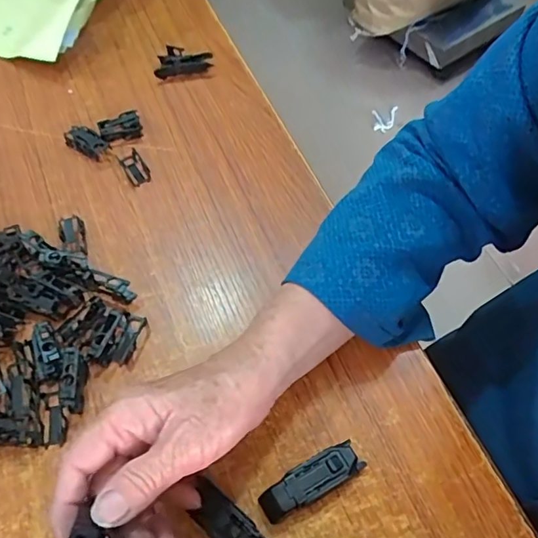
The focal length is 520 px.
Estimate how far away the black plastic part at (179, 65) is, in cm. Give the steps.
Edge pixels: (158, 57), (213, 66)
Physical size ≈ 5.9 cm
Apparent size = √((213 - 158)² + (66 - 57)²) = 56 px
Depth = focal length × physical size / apparent size = 520 × 5.9 / 56 = 54.8 cm
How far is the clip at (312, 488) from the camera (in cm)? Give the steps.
Edge pixels: (262, 510), (356, 454)
Physical size ≈ 6.8 cm
Apparent size = √((356 - 262)² + (510 - 454)²) = 109 px
Depth = focal length × physical size / apparent size = 520 × 6.8 / 109 = 32.4 cm
